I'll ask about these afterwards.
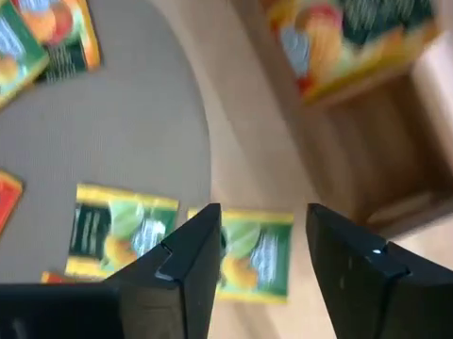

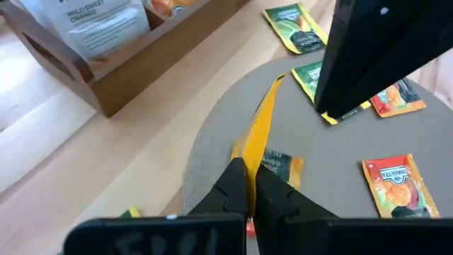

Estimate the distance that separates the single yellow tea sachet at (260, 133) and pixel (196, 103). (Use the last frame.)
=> Around 0.121 metres.
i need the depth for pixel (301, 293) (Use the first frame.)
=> Around 0.220 metres.
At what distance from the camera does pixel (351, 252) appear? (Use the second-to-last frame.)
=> Around 0.073 metres.
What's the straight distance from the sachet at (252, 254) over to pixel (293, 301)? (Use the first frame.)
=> Around 0.046 metres.
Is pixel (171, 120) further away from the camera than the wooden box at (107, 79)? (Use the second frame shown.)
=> Yes.
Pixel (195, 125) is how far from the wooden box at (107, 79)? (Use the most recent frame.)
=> Around 0.079 metres.
